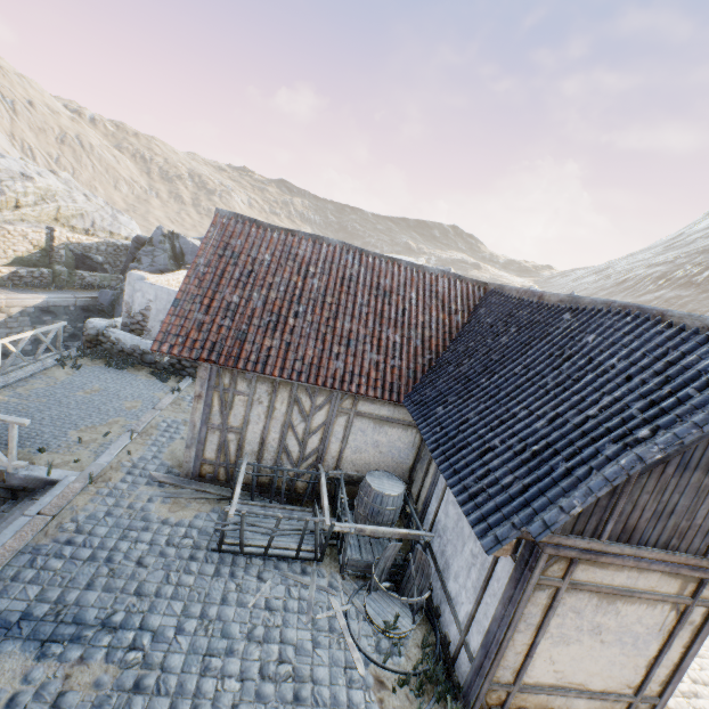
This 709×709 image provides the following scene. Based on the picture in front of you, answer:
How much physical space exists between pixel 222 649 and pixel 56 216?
3167 centimetres

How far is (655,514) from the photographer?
4531 mm

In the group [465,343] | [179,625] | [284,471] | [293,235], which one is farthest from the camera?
[293,235]

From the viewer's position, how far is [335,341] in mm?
8422

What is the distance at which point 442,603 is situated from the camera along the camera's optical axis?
6405mm

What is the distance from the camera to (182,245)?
76.1ft

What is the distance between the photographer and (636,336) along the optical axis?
5217 mm

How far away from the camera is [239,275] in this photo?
8742 millimetres

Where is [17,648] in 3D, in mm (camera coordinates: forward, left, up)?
(4643, 4226, -3680)

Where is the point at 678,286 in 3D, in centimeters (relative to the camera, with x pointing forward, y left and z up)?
(7691, -6892, 1446)

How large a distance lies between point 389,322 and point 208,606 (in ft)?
21.7

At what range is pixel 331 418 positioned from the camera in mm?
8222

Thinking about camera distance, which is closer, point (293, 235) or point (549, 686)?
point (549, 686)

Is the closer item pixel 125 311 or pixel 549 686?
pixel 549 686

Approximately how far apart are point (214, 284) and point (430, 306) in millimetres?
5424

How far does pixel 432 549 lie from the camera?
717 cm

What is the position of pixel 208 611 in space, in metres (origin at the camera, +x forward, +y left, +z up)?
(5.66, 2.25, -3.95)

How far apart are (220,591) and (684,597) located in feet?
22.1

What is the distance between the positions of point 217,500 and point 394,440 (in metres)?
4.14

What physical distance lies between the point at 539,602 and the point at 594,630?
3.39ft

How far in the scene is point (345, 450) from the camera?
8.49 metres

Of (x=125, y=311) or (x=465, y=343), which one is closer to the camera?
(x=465, y=343)

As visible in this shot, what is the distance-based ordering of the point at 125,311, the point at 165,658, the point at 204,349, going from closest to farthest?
the point at 165,658
the point at 204,349
the point at 125,311
